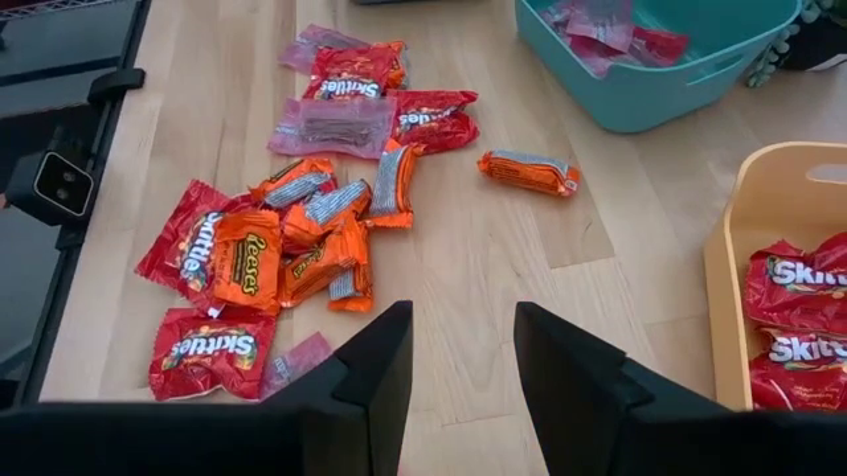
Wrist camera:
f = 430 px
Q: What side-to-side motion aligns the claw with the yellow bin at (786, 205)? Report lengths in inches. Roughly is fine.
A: Right by 9 in
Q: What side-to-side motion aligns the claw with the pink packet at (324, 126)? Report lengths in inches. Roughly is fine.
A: Left by 4 in
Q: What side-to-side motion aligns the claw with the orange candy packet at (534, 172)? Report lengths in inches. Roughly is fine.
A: Right by 3 in
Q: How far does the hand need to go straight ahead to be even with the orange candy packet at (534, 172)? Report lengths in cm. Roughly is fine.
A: 22 cm
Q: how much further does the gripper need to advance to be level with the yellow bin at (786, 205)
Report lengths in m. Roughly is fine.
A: 0.16 m
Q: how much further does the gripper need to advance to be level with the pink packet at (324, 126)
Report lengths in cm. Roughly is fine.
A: 30 cm
